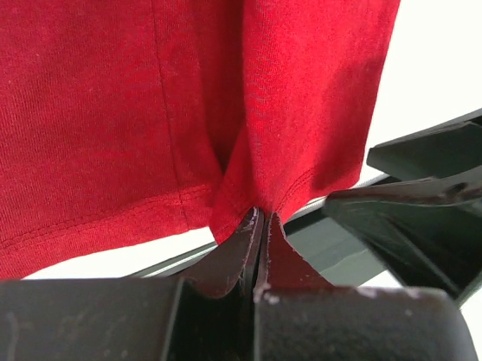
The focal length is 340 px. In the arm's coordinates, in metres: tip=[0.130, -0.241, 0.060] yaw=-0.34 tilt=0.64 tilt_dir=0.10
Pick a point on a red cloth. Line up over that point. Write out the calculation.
Red cloth: at (176, 99)
Going straight down, the gripper lands at: (242, 195)
Offset right in the image ≈ -0.019 m
Offset up in the image ≈ 0.046 m
Image right, in the arm's axes = (cos(yaw), sin(yaw)) = (cos(-0.34), sin(-0.34)) = (0.943, -0.333)
Image up, in the arm's axes = (-sin(yaw), cos(yaw)) = (0.333, 0.943)
Move = offset right × image right + offset up × image up = -0.019 × (0.943, -0.333) + 0.046 × (0.333, 0.943) = (-0.003, 0.050) m
Goal = tip + move = (0.130, -0.241) + (-0.003, 0.050) = (0.127, -0.191) m
Length of the move = √((-0.003)² + 0.050²) = 0.050 m
Lined up before the move (within 0.02 m)? 0.050 ≥ 0.02, so no
